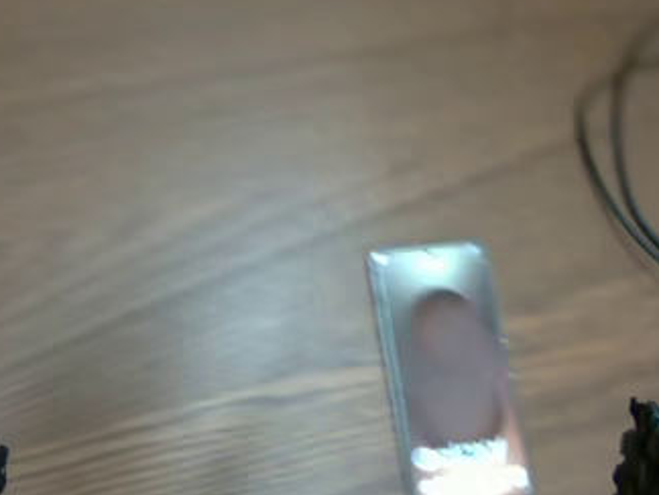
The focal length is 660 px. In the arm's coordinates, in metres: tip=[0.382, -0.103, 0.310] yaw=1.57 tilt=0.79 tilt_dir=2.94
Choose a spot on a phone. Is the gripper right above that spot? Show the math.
Phone: pixel (464, 463)
Where the gripper would land: (205, 431)
Gap right in the image ~ 0.159 m
Gap up in the image ~ -0.018 m
Image right, in the arm's axes = (cos(yaw), sin(yaw)) = (cos(1.57), sin(1.57)) = (0.001, 1.000)
Image up, in the arm's axes = (-sin(yaw), cos(yaw)) = (-1.000, 0.001)
Move = gap right * image right + gap up * image up = 0.159 * (0.001, 1.000) + (-0.018) * (-1.000, 0.001) = (0.018, 0.159) m
New position = tip + move = (0.382, -0.103) + (0.018, 0.159) = (0.400, 0.056) m
Distance to move = sqrt(0.018**2 + 0.159**2) = 0.160 m
Lined up (within 0.02 m)? 0.160 >= 0.02, so no
